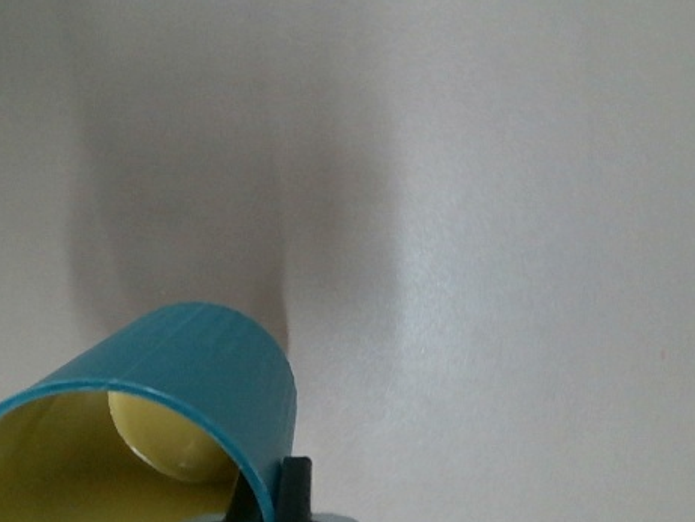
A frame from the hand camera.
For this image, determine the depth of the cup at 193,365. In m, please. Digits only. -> 0.142
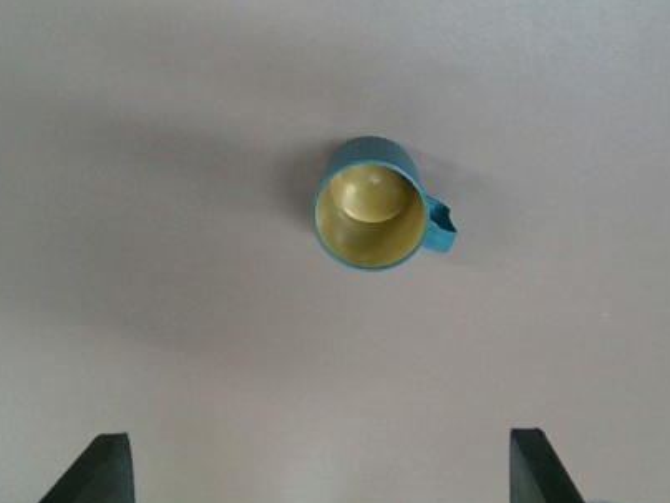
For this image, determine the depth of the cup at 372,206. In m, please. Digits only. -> 0.533
